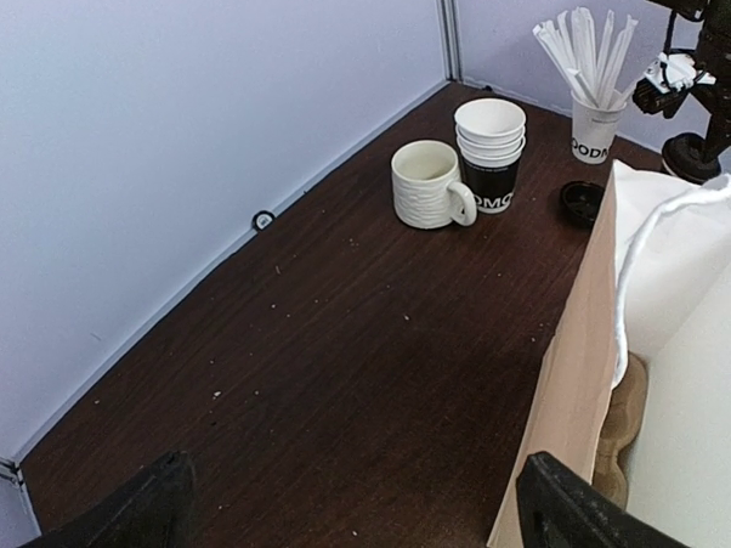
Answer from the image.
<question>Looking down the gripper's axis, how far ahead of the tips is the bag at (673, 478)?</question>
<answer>approximately 6.4 cm</answer>
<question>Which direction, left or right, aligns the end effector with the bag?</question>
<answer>right</answer>
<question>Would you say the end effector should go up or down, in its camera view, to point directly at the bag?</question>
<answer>down</answer>
